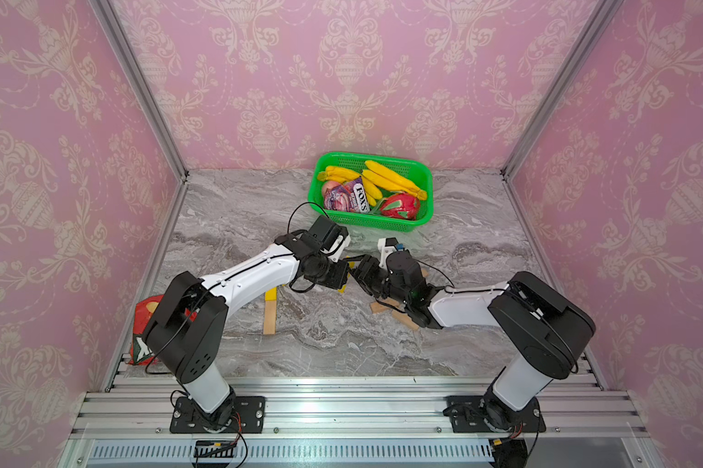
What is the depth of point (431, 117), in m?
1.088
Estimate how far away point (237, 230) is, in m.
1.074
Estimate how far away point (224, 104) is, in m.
1.045
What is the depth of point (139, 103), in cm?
100.2
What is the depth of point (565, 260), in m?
0.983
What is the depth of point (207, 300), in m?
0.488
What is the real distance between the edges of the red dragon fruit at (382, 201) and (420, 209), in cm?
11.5
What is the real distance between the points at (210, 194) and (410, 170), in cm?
68.7
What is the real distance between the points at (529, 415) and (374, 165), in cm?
73.5
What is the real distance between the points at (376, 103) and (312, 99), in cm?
19.4
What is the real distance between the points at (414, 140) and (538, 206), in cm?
45.5
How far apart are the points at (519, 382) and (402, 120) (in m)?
0.774
